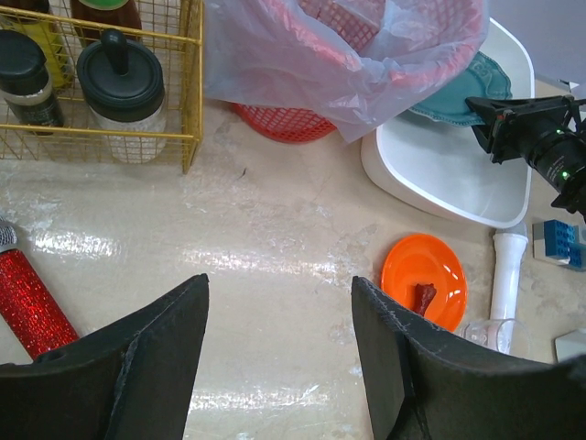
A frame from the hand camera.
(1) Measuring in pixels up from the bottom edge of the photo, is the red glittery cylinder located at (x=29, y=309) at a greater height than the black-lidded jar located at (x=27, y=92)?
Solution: No.
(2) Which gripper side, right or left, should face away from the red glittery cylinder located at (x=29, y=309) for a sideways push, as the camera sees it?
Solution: Right.
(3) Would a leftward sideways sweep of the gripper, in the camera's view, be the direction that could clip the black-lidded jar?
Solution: Yes.
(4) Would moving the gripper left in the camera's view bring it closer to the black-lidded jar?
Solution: Yes.
